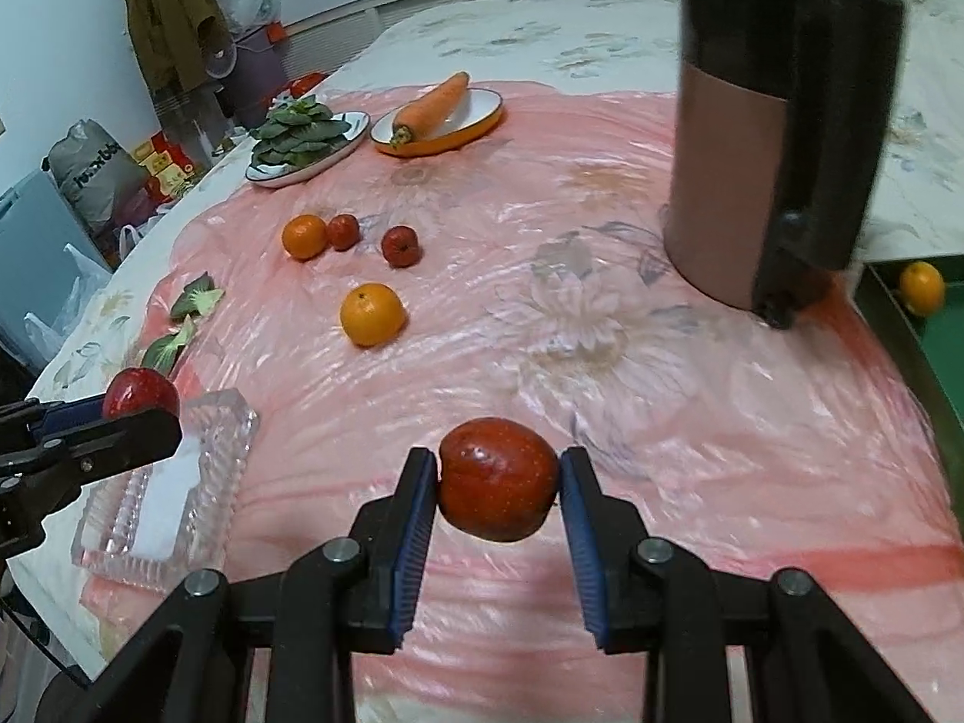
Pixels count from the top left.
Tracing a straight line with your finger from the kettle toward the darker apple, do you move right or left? left
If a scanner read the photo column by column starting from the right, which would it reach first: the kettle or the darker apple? the kettle
